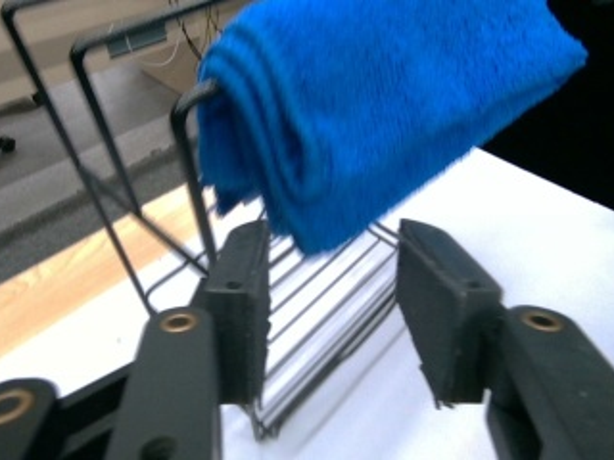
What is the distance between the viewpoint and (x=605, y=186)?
1119mm

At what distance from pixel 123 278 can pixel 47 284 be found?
0.247 feet

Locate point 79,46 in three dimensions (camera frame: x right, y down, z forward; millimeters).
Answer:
(-72, -58, 128)

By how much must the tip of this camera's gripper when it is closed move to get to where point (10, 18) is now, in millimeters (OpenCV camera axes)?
(-118, -88, 39)

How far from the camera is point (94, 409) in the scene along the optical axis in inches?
2.51

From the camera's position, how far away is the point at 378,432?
11.83 inches

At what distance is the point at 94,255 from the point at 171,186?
41.07 inches

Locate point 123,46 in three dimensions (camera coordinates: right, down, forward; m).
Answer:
(-0.588, -0.588, 1.306)

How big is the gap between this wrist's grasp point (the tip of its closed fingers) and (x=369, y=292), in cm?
28.1

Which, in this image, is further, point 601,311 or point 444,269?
point 601,311

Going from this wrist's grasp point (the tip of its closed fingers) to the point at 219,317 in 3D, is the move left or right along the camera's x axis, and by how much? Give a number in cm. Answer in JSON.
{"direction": "left", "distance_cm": 2.1}

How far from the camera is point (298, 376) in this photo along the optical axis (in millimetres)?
326

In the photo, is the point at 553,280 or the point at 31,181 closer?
the point at 553,280

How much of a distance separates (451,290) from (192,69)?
1738mm

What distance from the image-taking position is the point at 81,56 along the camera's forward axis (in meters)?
0.13

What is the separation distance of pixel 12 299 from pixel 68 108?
163.0 centimetres

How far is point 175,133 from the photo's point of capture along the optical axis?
0.11m

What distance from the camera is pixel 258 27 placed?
10.7 centimetres

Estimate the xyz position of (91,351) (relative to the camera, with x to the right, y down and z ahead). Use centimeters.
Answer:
(-17.7, 10.0, 33.2)

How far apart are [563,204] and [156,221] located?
0.46 meters

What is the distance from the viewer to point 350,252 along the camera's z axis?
42.0 cm

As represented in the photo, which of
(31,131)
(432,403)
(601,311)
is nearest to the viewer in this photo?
(432,403)

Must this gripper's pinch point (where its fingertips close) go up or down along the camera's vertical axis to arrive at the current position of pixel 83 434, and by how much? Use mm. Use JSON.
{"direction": "down", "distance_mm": 24}

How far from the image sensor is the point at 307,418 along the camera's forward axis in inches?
12.00

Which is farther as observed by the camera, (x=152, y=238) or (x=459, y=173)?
(x=459, y=173)

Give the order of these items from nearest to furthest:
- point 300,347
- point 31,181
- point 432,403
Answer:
1. point 432,403
2. point 300,347
3. point 31,181

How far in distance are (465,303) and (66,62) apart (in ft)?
4.76
